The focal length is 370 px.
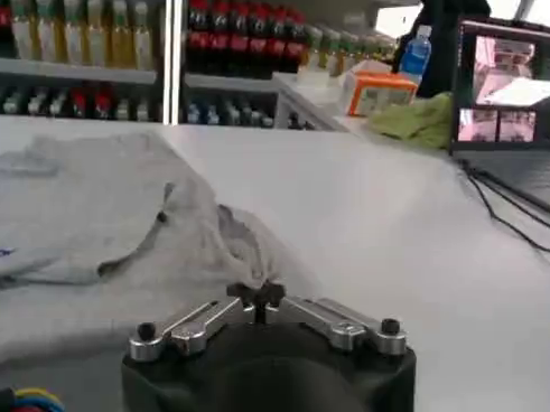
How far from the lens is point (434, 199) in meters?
0.54

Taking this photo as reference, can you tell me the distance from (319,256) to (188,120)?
44.55 inches

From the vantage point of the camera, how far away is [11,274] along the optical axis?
263mm

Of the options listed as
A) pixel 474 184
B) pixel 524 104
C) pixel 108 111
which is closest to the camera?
pixel 474 184

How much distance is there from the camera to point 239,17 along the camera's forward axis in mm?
1289

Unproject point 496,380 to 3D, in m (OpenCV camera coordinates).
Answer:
(0.159, 0.125, 0.274)

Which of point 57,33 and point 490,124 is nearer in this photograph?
point 490,124

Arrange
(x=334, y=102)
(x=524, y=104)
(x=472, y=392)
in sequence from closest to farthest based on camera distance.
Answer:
(x=472, y=392) → (x=524, y=104) → (x=334, y=102)

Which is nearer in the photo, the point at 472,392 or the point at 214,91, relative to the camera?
the point at 472,392

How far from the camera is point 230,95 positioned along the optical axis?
5.109 feet

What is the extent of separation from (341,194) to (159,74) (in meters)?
0.95

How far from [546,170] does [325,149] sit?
411 mm

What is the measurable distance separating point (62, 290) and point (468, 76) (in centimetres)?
74.4

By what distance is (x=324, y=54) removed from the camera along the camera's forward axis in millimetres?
1417

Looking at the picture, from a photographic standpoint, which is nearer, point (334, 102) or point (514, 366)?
point (514, 366)

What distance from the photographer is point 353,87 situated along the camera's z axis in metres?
0.86

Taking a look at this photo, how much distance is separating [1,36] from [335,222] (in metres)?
1.27

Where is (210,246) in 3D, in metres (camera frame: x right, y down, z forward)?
(-0.058, 0.036, 0.326)

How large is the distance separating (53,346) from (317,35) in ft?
4.57

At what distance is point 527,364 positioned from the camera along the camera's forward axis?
29.3 centimetres

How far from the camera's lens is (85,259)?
11.25 inches

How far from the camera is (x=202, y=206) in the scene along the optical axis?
37.8cm

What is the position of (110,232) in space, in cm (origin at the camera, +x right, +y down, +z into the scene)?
(-15.1, 2.4, 32.9)
